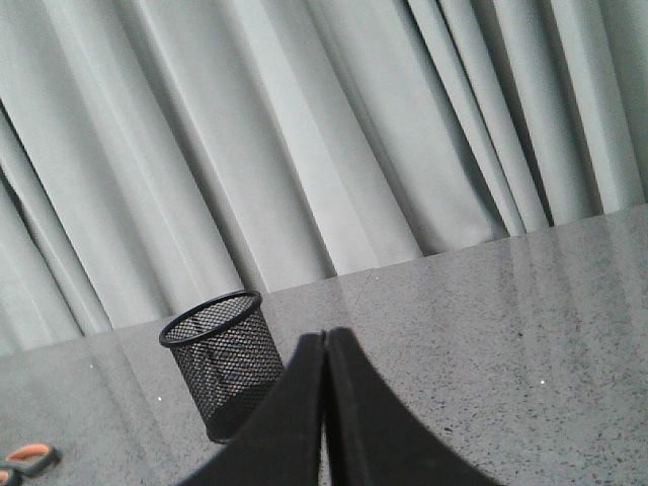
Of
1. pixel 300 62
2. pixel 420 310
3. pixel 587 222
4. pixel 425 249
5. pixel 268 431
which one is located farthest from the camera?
pixel 425 249

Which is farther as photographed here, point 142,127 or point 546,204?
point 142,127

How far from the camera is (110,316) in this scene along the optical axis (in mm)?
852

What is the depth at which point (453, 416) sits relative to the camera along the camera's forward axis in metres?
0.33

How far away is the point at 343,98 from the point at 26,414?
56.5cm

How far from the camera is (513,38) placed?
59.0 centimetres

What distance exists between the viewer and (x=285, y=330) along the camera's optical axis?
1.915 ft

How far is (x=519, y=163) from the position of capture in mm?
627

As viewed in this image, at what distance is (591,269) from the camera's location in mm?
466

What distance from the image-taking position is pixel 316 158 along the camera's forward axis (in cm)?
67.6

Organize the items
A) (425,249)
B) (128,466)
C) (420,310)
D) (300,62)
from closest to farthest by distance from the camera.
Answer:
(128,466) → (420,310) → (300,62) → (425,249)

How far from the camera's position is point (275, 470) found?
0.206 ft

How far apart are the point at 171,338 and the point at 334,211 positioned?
0.33 metres

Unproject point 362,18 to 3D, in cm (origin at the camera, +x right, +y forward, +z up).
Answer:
(4.5, 63.8, 27.3)

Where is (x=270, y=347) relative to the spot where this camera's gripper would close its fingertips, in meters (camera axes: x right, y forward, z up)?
(-0.048, 0.293, -0.064)

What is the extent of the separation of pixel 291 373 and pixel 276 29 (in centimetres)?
61.0

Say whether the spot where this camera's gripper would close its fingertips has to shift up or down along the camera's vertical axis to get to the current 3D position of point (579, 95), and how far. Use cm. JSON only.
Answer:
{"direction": "up", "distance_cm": 19.1}

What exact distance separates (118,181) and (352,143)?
402mm

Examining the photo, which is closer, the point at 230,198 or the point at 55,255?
the point at 230,198

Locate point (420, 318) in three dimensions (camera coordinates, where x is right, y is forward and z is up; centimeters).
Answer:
(9.2, 49.0, -8.5)

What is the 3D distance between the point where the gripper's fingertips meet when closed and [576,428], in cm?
23.3

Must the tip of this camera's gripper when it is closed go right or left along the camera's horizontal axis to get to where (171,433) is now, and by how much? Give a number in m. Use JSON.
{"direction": "left", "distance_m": 0.139}

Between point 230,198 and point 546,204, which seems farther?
point 230,198

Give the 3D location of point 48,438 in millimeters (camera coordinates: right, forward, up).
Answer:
(-294, 525, -217)

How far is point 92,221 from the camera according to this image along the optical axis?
0.80 m

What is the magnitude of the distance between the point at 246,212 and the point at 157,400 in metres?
0.30

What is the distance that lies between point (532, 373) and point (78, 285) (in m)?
0.75
